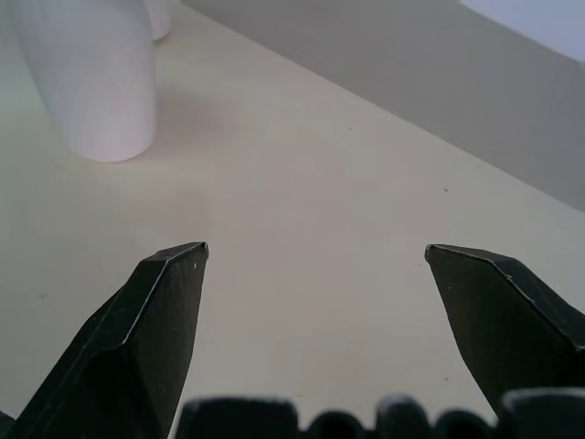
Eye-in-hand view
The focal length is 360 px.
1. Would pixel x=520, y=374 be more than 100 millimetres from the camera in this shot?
no
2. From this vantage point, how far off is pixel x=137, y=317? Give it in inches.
about 2.5 inches
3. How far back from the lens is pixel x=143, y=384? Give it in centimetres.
about 6.2 centimetres
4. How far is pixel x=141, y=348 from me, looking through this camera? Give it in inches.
about 2.4 inches
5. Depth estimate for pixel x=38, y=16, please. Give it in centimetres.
about 19.6 centimetres
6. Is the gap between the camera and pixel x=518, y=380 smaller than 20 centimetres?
yes
